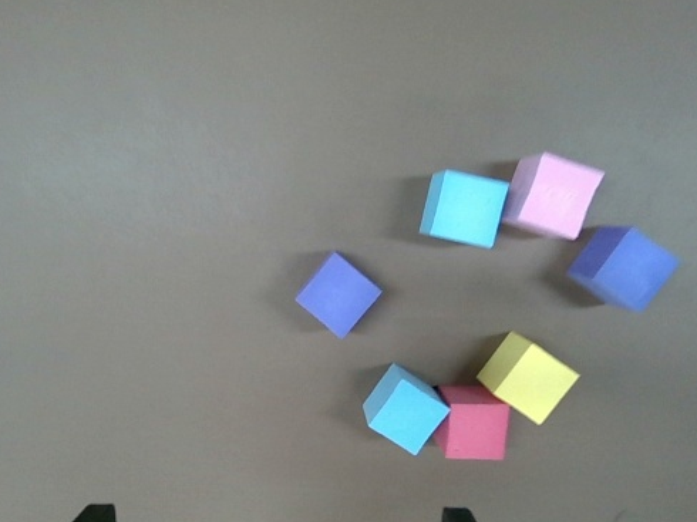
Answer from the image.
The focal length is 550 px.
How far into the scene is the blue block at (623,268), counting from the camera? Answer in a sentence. The distance from the camera to the blue block at (623,268) is 52.3 cm.
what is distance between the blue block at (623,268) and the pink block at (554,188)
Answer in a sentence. The blue block at (623,268) and the pink block at (554,188) are 10.3 cm apart.
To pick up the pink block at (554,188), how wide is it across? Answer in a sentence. The pink block at (554,188) is approximately 7.7 cm in width.
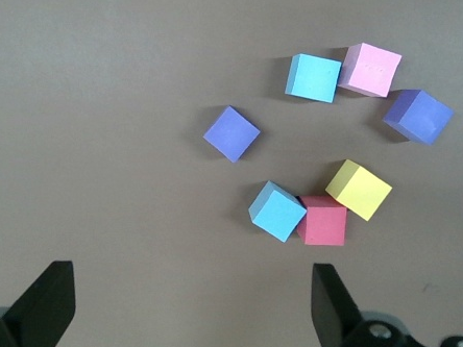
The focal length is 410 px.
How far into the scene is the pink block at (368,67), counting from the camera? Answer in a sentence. The distance from the camera to the pink block at (368,67) is 58.0 cm.
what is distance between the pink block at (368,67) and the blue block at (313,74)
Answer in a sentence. The pink block at (368,67) and the blue block at (313,74) are 8.0 cm apart.
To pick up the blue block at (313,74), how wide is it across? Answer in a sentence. The blue block at (313,74) is approximately 6.7 cm in width.
